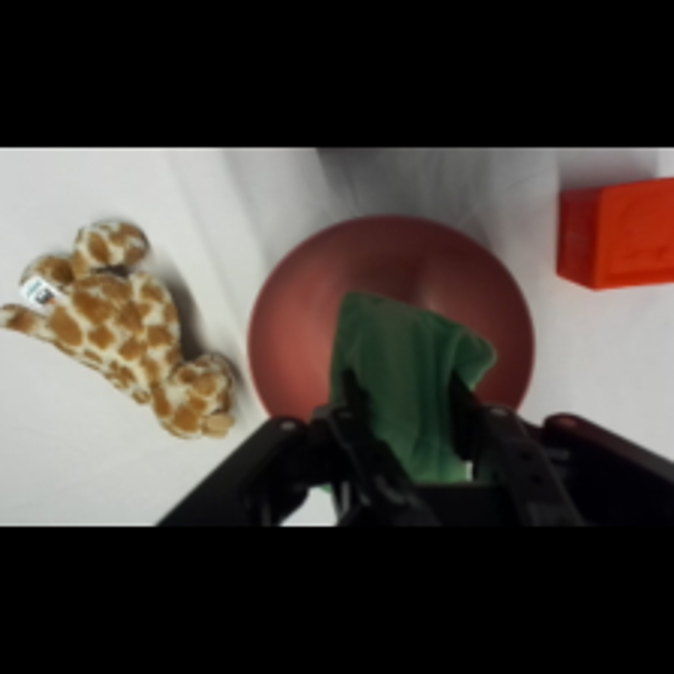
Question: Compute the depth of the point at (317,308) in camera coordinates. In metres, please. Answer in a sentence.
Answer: That's 0.27 metres.

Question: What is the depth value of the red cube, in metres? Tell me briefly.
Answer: 0.20 metres from the camera.

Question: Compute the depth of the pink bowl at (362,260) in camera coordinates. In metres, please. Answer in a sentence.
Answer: Its depth is about 0.26 metres.

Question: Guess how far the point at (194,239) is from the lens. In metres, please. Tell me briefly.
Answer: Depth: 0.28 metres.

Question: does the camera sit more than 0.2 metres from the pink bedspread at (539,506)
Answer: I can't answer that: there isn't a pink bedspread in the photo.

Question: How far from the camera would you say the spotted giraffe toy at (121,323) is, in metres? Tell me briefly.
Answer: About 0.26 metres.

